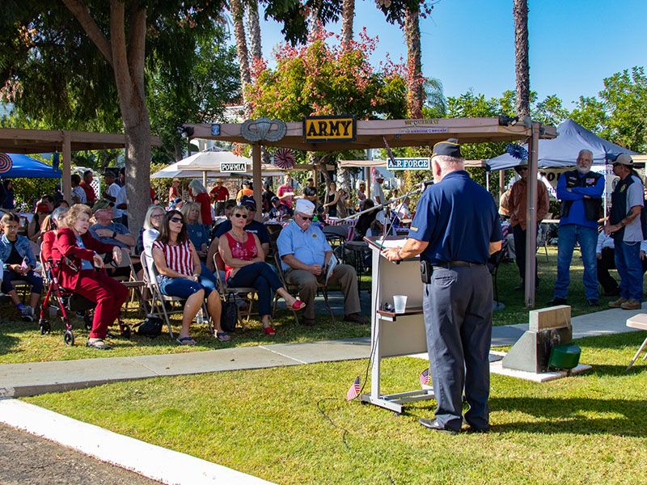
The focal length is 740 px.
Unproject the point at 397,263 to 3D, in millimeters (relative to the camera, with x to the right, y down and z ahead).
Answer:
(551, 160, 5535)

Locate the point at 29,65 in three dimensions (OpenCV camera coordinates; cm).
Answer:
(-553, -334, 1398)

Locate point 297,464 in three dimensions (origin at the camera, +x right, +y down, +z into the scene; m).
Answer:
(-0.16, 1.33, 4.44)

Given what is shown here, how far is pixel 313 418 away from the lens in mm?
5324

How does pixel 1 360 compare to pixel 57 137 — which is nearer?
pixel 1 360

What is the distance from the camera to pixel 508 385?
621cm

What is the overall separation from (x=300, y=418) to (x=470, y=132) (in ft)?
19.7

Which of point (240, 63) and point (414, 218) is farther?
point (240, 63)

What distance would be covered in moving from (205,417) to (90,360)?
2318mm

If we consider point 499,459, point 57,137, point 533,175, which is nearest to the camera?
point 499,459

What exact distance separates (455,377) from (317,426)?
3.33 feet

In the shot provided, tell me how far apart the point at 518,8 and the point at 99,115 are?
45.5 feet

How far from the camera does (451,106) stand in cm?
2791

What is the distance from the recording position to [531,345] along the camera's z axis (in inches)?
256

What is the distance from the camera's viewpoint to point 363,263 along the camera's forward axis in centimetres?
1314

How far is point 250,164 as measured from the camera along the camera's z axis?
69.3 ft

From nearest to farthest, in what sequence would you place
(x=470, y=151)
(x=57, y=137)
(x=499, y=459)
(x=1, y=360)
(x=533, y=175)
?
1. (x=499, y=459)
2. (x=1, y=360)
3. (x=533, y=175)
4. (x=57, y=137)
5. (x=470, y=151)

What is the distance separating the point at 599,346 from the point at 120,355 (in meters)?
4.92

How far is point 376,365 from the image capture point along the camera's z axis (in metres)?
5.64

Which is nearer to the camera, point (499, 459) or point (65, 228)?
point (499, 459)

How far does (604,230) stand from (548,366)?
13.6 ft

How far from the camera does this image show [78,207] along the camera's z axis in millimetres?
8281

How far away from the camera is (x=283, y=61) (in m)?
22.2
